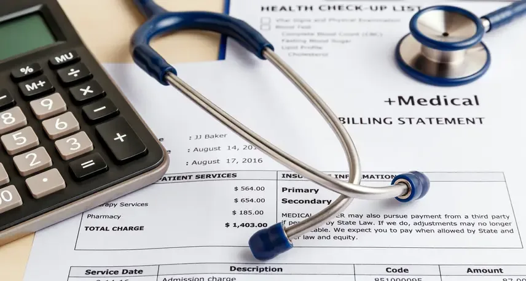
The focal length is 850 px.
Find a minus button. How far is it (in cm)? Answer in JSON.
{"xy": [99, 110], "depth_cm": 38.0}
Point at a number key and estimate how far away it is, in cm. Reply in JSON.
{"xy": [32, 161], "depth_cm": 35.9}
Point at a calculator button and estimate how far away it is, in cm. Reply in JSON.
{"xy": [121, 139], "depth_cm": 37.1}
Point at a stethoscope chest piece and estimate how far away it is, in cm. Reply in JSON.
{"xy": [443, 47], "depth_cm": 40.2}
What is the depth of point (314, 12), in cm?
46.0
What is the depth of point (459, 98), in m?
0.407
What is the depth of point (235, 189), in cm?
37.1
